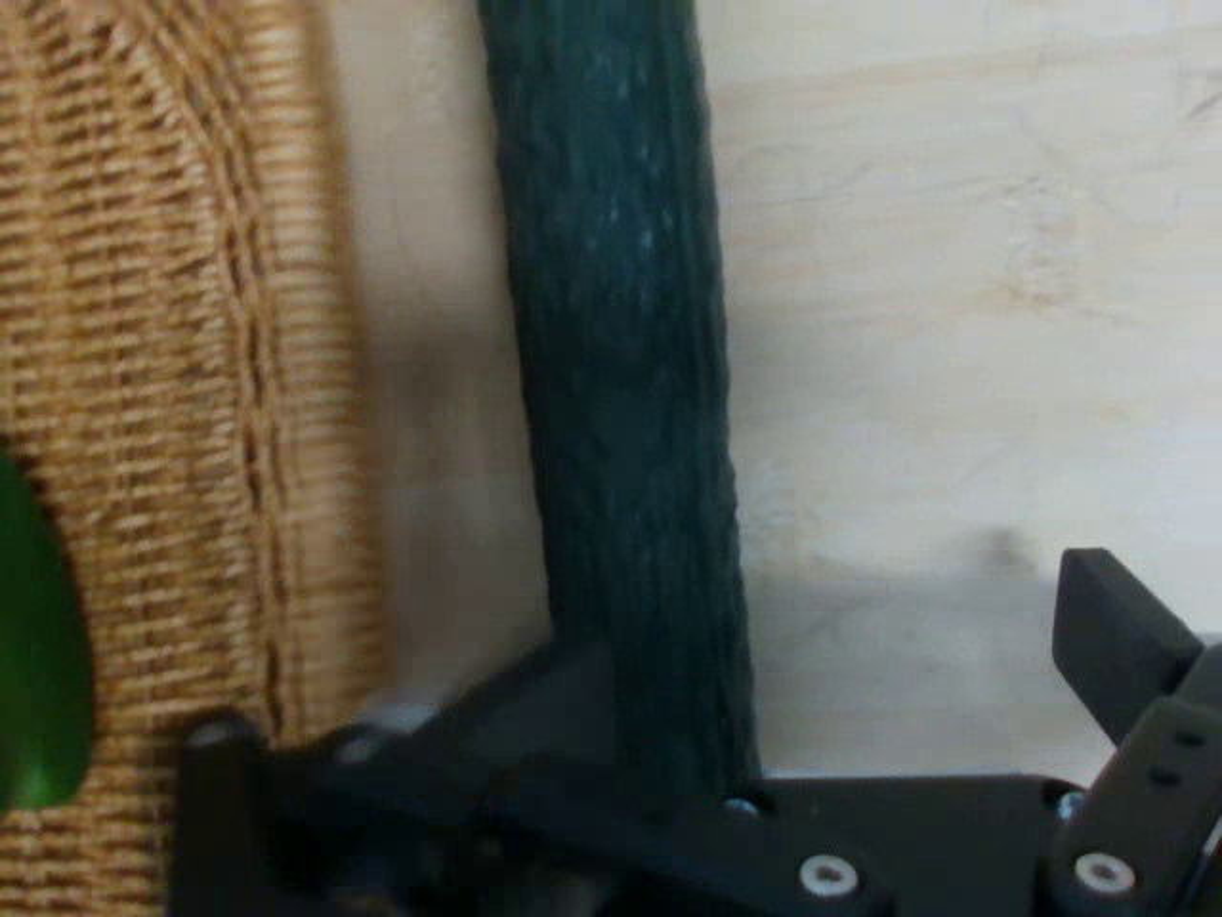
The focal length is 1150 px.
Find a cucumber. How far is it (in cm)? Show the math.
Position in the image: (604, 161)
Endpoints: (525, 403), (726, 381)
Apparent size = sqrt((726 - 525)^2 + (403 - 381)^2) = 202 px
True size ≈ 3.4 cm
Depth = focal length * true size / apparent size = 1150 * 3.4 / 202 = 19.4 cm
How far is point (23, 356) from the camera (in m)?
0.23
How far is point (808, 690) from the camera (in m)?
0.21
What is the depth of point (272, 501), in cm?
22.1
